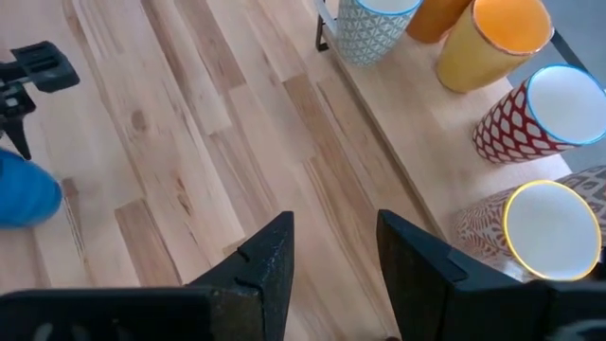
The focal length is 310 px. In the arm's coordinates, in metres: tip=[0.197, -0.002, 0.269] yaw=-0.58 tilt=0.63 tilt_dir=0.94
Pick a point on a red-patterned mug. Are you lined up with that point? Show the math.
Red-patterned mug: pixel (545, 119)
Spot straight below the gripper: (308, 247)
Gap right in the picture ≈ 0.213 m
Gap up in the picture ≈ 0.112 m
Picture right, in the arm's axes = (cos(yaw), sin(yaw)) = (cos(-0.58), sin(-0.58)) = (0.836, -0.548)
Picture up, in the arm's axes = (-sin(yaw), cos(yaw)) = (0.548, 0.836)
Move = gap right × picture right + gap up × picture up = 0.213 × (0.836, -0.548) + 0.112 × (0.548, 0.836) = (0.239, -0.023) m
Goal = tip + move = (0.197, -0.002) + (0.239, -0.023) = (0.436, -0.025) m
Distance to move = √(0.239² + (-0.023)²) = 0.240 m
Lined up (within 0.02 m)? 0.240 ≥ 0.02, so no
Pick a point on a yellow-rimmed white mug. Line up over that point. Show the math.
Yellow-rimmed white mug: pixel (526, 231)
Spot straight below the gripper: (308, 247)
Gap right in the picture ≈ 0.174 m
Gap up in the picture ≈ 0.010 m
Picture right, in the arm's axes = (cos(yaw), sin(yaw)) = (cos(-0.58), sin(-0.58)) = (0.836, -0.548)
Picture up, in the arm's axes = (-sin(yaw), cos(yaw)) = (0.548, 0.836)
Move = gap right × picture right + gap up × picture up = 0.174 × (0.836, -0.548) + 0.010 × (0.548, 0.836) = (0.151, -0.087) m
Goal = tip + move = (0.197, -0.002) + (0.151, -0.087) = (0.348, -0.089) m
Distance to move = √(0.151² + (-0.087)²) = 0.174 m
Lined up to begin with (within 0.02 m)? 0.174 ≥ 0.02, so no
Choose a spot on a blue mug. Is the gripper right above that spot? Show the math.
Blue mug: pixel (30, 189)
Spot straight below the gripper: (308, 247)
Gap right in the picture ≈ -0.286 m
Gap up in the picture ≈ 0.052 m
Picture right, in the arm's axes = (cos(yaw), sin(yaw)) = (cos(-0.58), sin(-0.58)) = (0.836, -0.548)
Picture up, in the arm's axes = (-sin(yaw), cos(yaw)) = (0.548, 0.836)
Move = gap right × picture right + gap up × picture up = -0.286 × (0.836, -0.548) + 0.052 × (0.548, 0.836) = (-0.211, 0.200) m
Goal = tip + move = (0.197, -0.002) + (-0.211, 0.200) = (-0.014, 0.198) m
Distance to move = √((-0.211)² + 0.200²) = 0.291 m
Lined up (within 0.02 m)? 0.291 ≥ 0.02, so no
